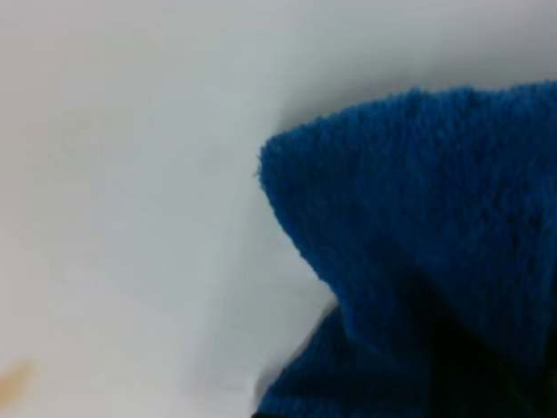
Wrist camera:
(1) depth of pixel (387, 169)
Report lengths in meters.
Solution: It's roughly 0.116 m from the lens.
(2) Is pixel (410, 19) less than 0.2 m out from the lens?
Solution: Yep.
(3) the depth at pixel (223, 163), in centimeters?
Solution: Looks like 13.2 cm.
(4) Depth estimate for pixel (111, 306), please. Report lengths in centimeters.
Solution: 14.1 cm from the camera.
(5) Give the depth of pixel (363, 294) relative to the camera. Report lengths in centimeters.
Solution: Around 12.0 cm.
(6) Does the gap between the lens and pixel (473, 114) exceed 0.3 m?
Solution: Nope.
